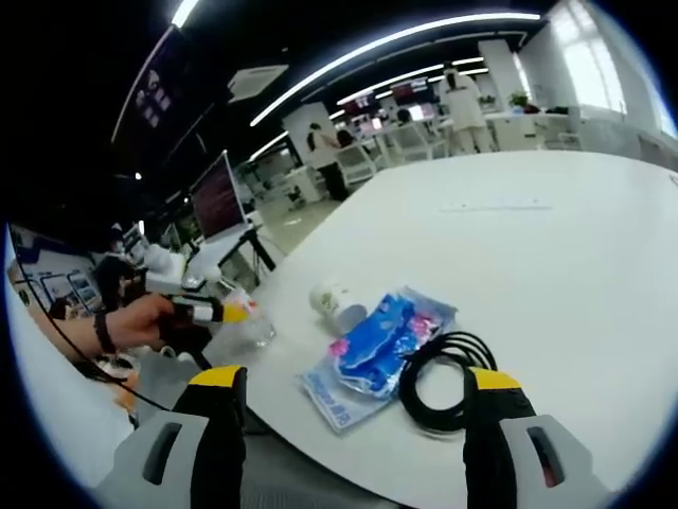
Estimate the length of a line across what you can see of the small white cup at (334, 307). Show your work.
True size ≈ 5.5 cm
Opposite edges: (325, 317), (350, 292)
Apparent size = √((350 - 325)² + (317 - 292)²) = 35 px
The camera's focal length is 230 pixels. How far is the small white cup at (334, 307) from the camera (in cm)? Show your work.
Distance from the camera = focal length · true size / apparent size = 230 · 5.5 / 35 = 36.1 cm
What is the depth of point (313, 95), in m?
3.764
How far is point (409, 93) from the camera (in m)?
2.494
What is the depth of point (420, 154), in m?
2.416
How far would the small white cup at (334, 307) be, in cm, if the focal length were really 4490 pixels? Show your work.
Distance from the camera = focal length · true size / apparent size = 4490 · 5.5 / 35 = 705.6 cm
